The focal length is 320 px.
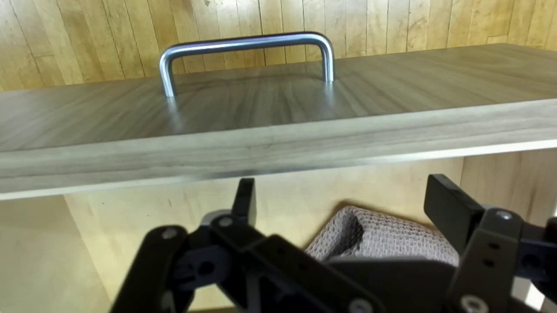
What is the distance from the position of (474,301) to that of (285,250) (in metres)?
0.048

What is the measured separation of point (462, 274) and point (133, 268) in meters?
0.089

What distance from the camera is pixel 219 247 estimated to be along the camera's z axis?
0.111 metres

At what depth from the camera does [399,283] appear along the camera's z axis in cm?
8.8

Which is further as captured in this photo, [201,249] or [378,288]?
[201,249]

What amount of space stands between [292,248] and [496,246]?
60mm

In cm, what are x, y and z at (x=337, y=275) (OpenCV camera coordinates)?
(1.4, 3.0, 8.0)

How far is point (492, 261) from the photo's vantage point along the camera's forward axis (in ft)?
0.288

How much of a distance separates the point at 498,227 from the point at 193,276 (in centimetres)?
10.9

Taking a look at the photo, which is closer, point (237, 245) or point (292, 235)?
point (237, 245)

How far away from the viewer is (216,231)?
0.362 feet

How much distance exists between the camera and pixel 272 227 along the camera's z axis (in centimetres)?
32.8

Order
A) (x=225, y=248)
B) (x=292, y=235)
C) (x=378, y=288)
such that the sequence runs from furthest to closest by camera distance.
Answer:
(x=292, y=235) → (x=225, y=248) → (x=378, y=288)

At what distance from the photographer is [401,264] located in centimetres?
9.6

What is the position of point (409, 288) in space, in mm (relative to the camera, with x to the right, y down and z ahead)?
(35, 36, 86)

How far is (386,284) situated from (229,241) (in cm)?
4.9

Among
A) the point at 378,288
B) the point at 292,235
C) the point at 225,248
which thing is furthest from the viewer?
the point at 292,235

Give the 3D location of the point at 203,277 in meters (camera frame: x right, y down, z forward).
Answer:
(-0.028, 0.044, 0.116)

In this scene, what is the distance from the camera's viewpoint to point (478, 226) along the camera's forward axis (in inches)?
4.73

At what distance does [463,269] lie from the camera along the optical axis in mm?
83

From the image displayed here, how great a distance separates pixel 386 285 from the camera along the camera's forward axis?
87mm

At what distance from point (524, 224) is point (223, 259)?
0.360ft
